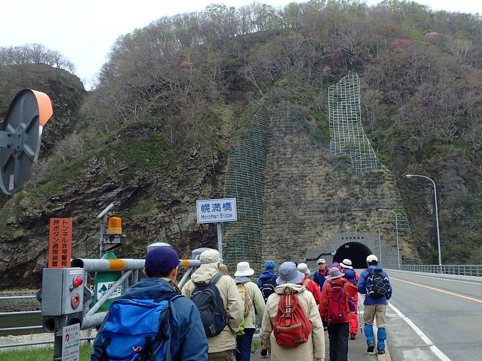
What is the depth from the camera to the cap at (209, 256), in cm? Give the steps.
Edges: (199, 256), (220, 256)
Real span across the view ≈ 19.7 cm
Apparent span = 220 - 199 = 21 px
Focal length ≈ 540 px
Depth = focal length · real span / apparent span = 540 · 19.7 / 21 = 506.6 cm
